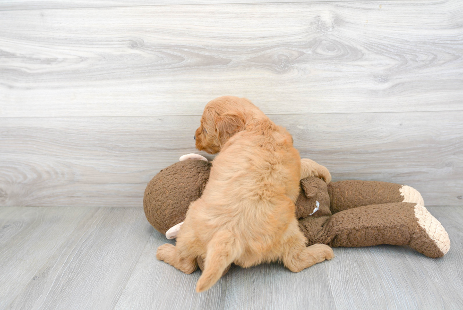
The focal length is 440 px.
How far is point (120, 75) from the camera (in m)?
0.853
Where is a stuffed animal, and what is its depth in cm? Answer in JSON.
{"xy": [313, 210], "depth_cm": 77.4}
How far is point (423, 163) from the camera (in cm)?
88.0
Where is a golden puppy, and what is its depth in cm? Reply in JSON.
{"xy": [245, 197], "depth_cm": 65.9}
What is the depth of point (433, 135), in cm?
85.9
